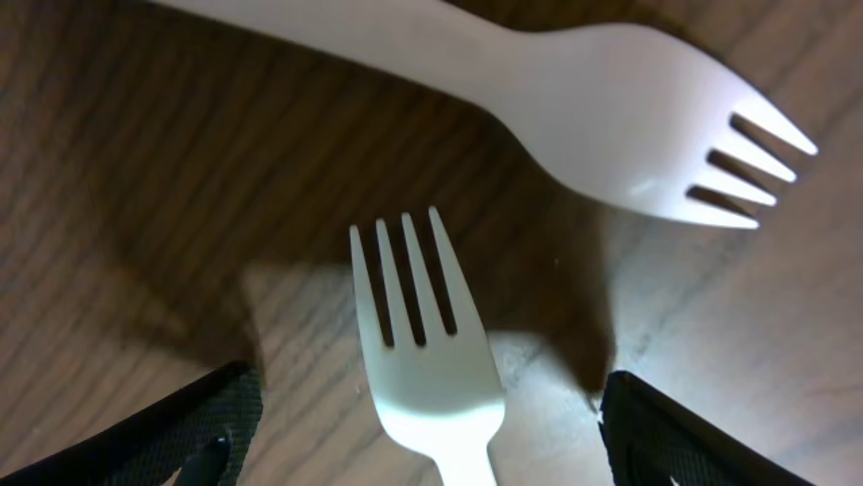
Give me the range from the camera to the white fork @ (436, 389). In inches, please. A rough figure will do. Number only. 4
